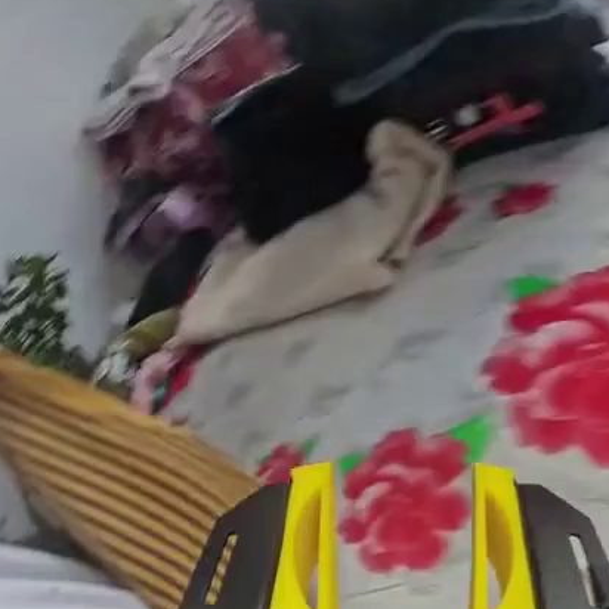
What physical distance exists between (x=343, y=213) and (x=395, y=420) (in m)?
0.43

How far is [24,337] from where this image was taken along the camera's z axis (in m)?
1.09

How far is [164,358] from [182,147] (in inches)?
31.39

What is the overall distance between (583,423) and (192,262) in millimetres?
1234

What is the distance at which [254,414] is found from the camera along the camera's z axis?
0.57 metres

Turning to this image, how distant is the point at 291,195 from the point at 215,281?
0.841 feet

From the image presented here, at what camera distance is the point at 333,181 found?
764 mm

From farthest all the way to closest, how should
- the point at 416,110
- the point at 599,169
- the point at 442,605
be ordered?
the point at 416,110 → the point at 599,169 → the point at 442,605

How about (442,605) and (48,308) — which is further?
(48,308)

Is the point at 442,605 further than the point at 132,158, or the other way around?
the point at 132,158

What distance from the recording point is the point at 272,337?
2.249 feet

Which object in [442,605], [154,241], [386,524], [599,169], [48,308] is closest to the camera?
[442,605]

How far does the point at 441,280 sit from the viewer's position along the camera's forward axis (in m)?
0.50

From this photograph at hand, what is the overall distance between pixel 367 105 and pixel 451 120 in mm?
129

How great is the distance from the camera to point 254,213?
89.6 cm

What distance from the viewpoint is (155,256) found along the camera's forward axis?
1.57m

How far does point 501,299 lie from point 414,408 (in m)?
0.15

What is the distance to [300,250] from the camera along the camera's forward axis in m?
0.73

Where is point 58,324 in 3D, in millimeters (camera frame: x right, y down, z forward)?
(-682, 3, 1101)

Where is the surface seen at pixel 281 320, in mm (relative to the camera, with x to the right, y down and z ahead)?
(-37, 24, 694)

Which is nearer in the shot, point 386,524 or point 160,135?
point 386,524

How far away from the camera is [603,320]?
1.019 ft

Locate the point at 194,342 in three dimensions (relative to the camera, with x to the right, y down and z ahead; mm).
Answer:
(-224, 67, 854)
